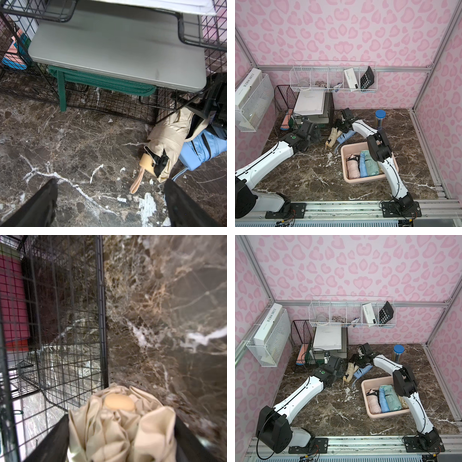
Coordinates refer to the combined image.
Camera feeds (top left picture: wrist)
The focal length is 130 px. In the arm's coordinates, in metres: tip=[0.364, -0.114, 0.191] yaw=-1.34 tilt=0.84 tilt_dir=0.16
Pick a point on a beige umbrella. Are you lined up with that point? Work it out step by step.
Beige umbrella: at (170, 133)
Where the gripper would land if lowered straight down: (103, 172)
Gap right in the picture ≈ 0.119 m
Gap up in the picture ≈ 0.062 m
Picture right, in the arm's axes = (cos(yaw), sin(yaw)) = (cos(-1.34), sin(-1.34)) = (0.229, -0.973)
Picture up, in the arm's axes = (-sin(yaw), cos(yaw)) = (0.973, 0.229)
Move = gap right × picture right + gap up × picture up = 0.119 × (0.229, -0.973) + 0.062 × (0.973, 0.229) = (0.088, -0.102) m
Goal = tip + move = (0.364, -0.114) + (0.088, -0.102) = (0.452, -0.216) m
Length of the move = √(0.088² + (-0.102)²) = 0.135 m
Lined up (within 0.02 m)? 0.135 ≥ 0.02, so no
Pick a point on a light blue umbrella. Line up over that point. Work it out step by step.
Light blue umbrella: at (204, 149)
Where the gripper would land if lowered straight down: (103, 172)
Gap right in the picture ≈ 0.196 m
Gap up in the picture ≈ 0.038 m
Picture right, in the arm's axes = (cos(yaw), sin(yaw)) = (cos(-1.34), sin(-1.34)) = (0.229, -0.973)
Picture up, in the arm's axes = (-sin(yaw), cos(yaw)) = (0.973, 0.229)
Move = gap right × picture right + gap up × picture up = 0.196 × (0.229, -0.973) + 0.038 × (0.973, 0.229) = (0.082, -0.182) m
Goal = tip + move = (0.364, -0.114) + (0.082, -0.182) = (0.446, -0.296) m
Length of the move = √(0.082² + (-0.182)²) = 0.200 m
Lined up before moving (within 0.02 m)? 0.200 ≥ 0.02, so no
